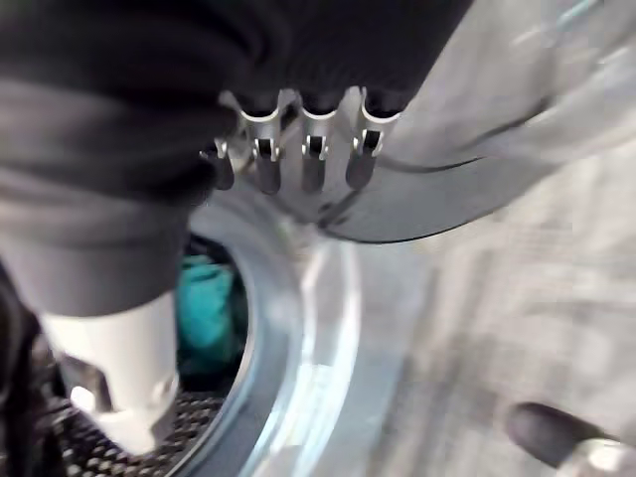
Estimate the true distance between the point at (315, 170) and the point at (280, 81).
About 93 mm
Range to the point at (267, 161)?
About 153 mm
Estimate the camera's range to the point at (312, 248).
About 258 mm
